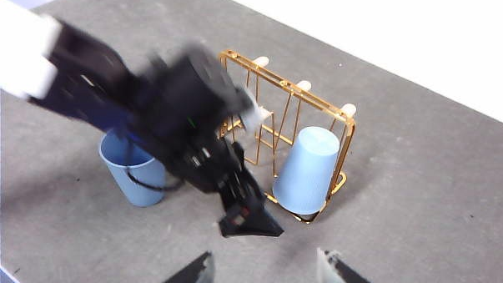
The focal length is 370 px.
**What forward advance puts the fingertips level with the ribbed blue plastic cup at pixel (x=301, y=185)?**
36.1 centimetres ahead.

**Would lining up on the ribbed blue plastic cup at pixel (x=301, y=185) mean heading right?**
Yes

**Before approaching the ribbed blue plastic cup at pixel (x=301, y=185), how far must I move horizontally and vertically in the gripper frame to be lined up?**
It's 3.9 centimetres right and 10.9 centimetres down in the gripper's frame.

